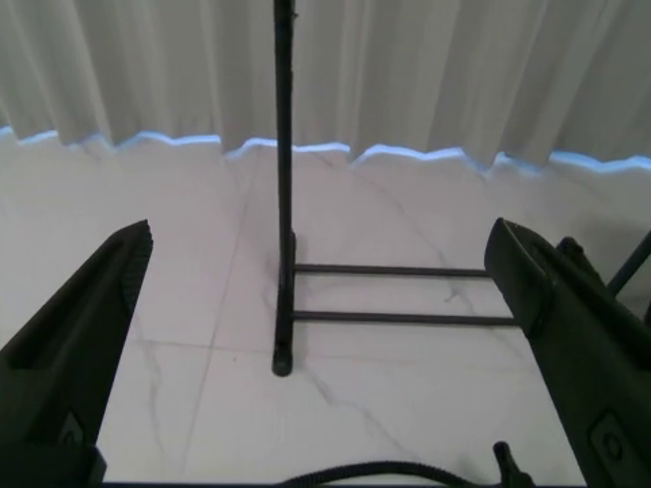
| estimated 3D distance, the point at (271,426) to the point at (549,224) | 95.8 cm |
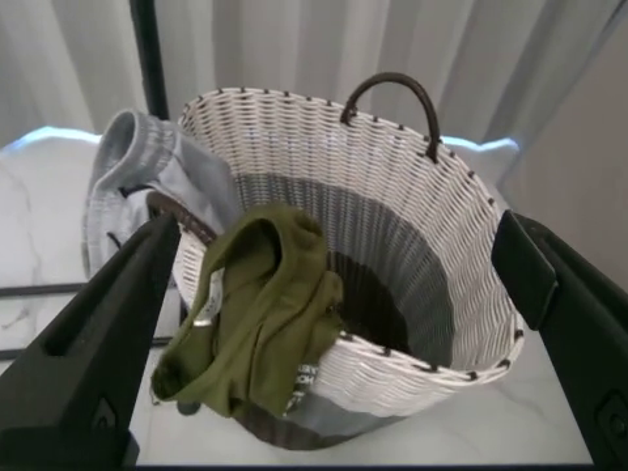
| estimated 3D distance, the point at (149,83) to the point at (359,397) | 42.4 cm |
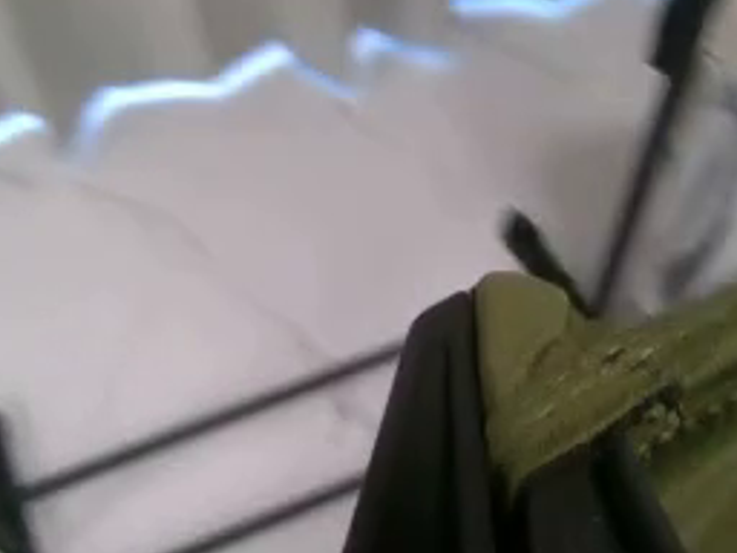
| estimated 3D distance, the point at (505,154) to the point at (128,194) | 54.4 cm |
